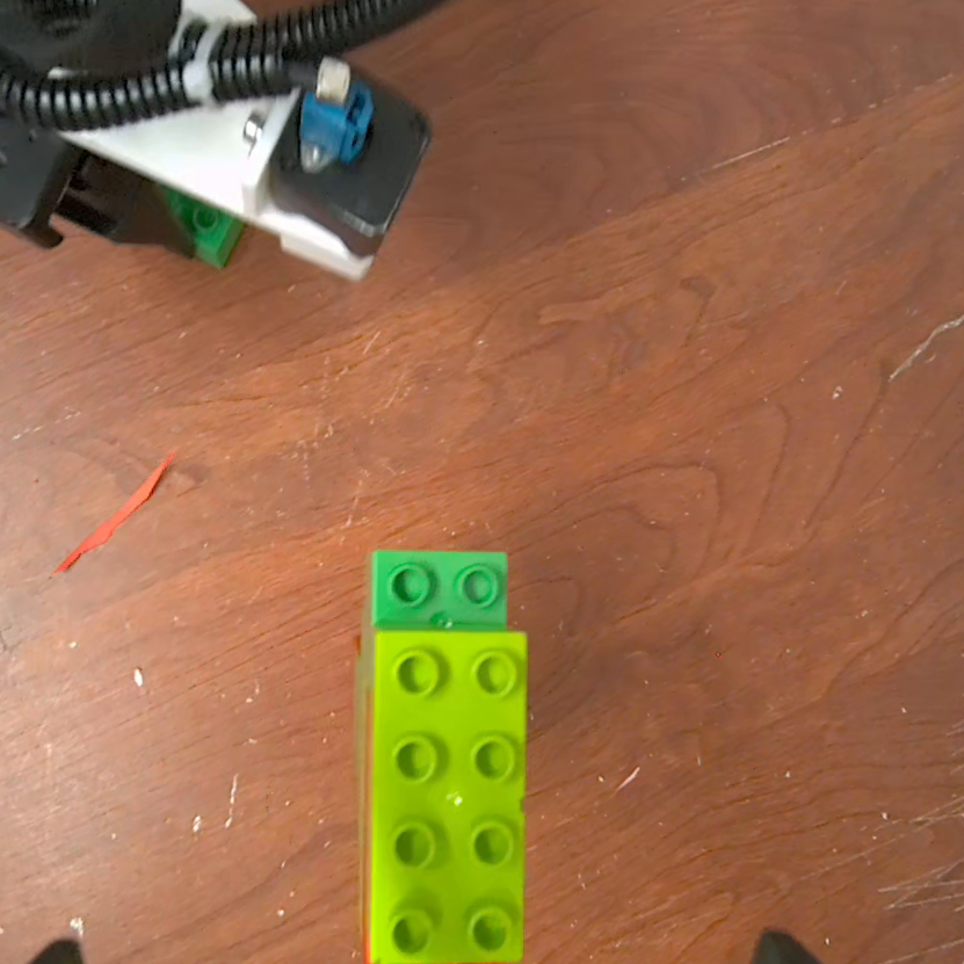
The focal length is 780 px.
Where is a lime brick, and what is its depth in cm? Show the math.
Location: (442, 831)
Endpoints: (368, 798), (522, 798)
Size in the image = 522 - 368 = 154 px
Real size ~ 3.2 cm
Depth = focal length * real size / size in the image = 780 * 3.2 / 154 = 16.2 cm
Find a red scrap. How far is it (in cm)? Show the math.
Location: (140, 498)
Endpoints: (64, 572), (173, 461)
Size in the image = sqrt((173 - 64)**2 + (572 - 461)**2) = 156 px
Real size ~ 5.7 cm
Depth = focal length * real size / size in the image = 780 * 5.7 / 156 = 28.5 cm
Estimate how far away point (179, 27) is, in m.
0.165
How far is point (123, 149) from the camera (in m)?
0.179
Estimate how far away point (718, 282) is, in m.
0.330
